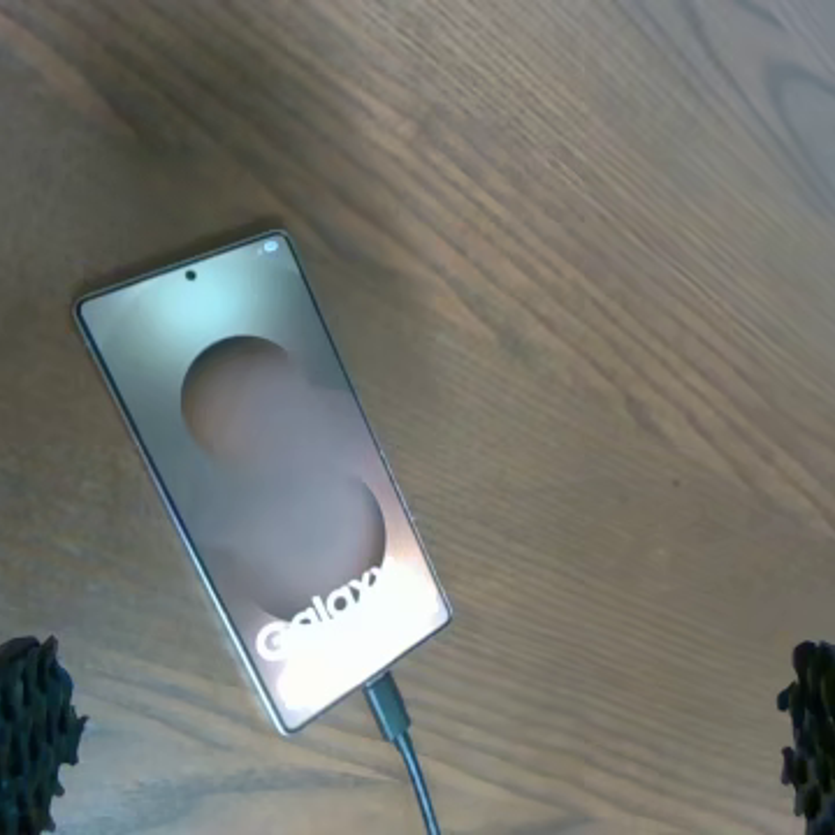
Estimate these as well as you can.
Determine the left-right offset of the phone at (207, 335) from the fingertips. (in centimetres)
Answer:
Left by 7.8 cm.
From the tips of the fingers, how far forward along the approach axis is the phone? (in centimetres)
Answer:
16.8 cm.
